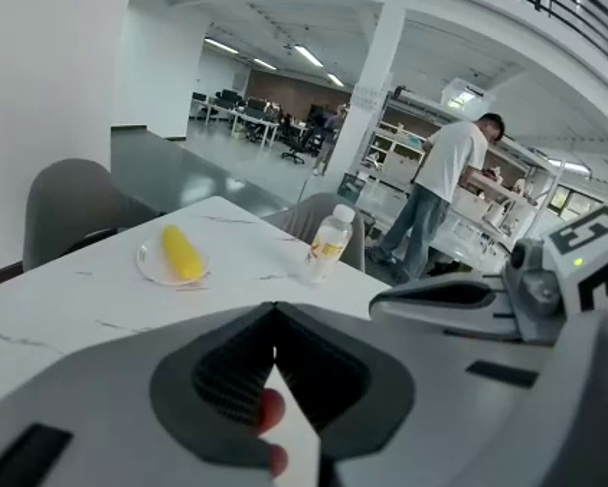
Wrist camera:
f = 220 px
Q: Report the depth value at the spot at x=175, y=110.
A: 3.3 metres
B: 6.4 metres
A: A
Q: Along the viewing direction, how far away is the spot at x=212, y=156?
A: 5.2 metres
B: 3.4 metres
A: B
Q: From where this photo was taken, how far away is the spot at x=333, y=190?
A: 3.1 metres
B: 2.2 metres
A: B
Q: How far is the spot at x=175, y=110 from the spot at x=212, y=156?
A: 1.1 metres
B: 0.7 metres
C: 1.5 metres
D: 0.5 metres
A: C
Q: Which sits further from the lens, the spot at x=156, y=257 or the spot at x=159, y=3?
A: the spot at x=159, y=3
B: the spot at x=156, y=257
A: A
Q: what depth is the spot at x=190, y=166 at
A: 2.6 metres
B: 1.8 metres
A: A
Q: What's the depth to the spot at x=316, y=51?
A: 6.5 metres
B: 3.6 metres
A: B
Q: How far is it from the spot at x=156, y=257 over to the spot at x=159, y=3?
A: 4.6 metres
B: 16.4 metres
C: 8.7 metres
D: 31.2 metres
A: A
